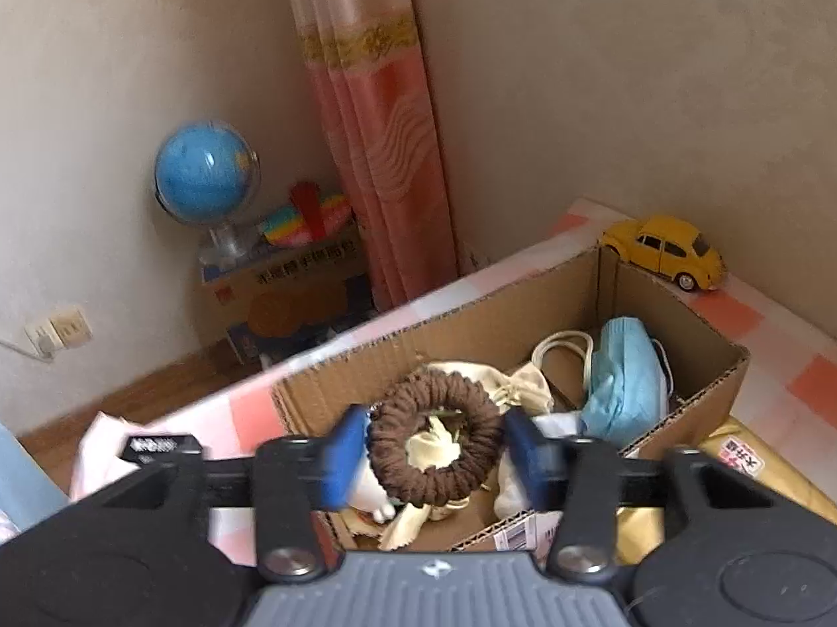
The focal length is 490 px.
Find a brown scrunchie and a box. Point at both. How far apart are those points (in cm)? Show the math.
Brown scrunchie: at (428, 387), depth: about 14.3 cm
Box: at (590, 289), depth: about 32.9 cm
Difference in the image plane: about 11.4 cm
Depth difference = 32.9 - 14.3 = 18.6 cm
Straight-line distance = sqrt(difference in the image plane^2 + depth difference^2) = sqrt(11.4^2 + 18.6^2) = 21.8 cm
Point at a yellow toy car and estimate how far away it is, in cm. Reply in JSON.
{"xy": [667, 247], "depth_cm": 37.0}
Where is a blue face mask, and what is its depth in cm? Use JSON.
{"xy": [627, 405], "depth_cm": 24.7}
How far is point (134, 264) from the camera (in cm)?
99.8
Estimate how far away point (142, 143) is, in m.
0.890
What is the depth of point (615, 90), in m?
0.421
